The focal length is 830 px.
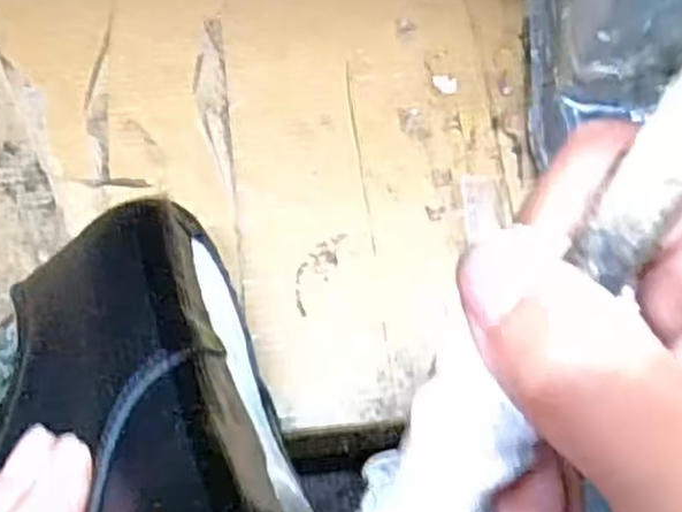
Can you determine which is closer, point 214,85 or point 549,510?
point 549,510

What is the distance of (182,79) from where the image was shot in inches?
14.77

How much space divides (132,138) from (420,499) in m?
0.265

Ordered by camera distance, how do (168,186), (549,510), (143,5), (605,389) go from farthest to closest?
(143,5) > (168,186) > (549,510) > (605,389)

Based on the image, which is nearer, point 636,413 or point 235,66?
point 636,413

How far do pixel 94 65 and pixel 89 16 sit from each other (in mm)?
26

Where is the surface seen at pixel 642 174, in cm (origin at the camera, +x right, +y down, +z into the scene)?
(4.7, -1.3, 12.9)

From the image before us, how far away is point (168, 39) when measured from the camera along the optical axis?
38.4cm

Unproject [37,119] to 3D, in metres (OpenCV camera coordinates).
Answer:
(-0.129, -0.058, 0.366)

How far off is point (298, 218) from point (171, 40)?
0.104m

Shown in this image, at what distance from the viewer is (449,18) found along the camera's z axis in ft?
1.267

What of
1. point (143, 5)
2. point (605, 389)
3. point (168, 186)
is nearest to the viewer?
point (605, 389)

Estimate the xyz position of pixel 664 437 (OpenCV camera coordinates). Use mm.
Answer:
(47, 27, 117)

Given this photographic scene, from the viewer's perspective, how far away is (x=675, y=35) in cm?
29.2

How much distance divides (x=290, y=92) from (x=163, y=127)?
0.188ft

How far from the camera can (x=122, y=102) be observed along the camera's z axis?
1.214ft

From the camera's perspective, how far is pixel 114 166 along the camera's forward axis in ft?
1.177

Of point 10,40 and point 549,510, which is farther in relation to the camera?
point 10,40

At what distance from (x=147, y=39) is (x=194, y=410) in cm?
22.8

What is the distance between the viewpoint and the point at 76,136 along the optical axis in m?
0.363

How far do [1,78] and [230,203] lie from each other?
11.5 centimetres

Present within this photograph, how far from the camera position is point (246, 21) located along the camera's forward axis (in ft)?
1.278

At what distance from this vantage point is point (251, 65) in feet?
1.249
